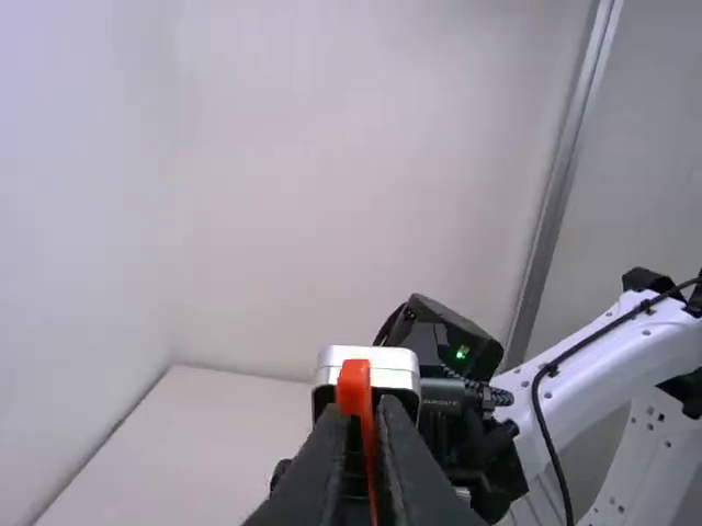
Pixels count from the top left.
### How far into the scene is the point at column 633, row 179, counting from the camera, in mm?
867 mm

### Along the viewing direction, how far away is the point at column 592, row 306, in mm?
947 mm

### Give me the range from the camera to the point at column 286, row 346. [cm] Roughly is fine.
101 cm

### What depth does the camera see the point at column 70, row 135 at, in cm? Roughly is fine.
59 cm

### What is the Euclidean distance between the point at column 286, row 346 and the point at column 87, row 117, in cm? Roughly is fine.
60 cm

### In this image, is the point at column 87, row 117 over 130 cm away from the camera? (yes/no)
no

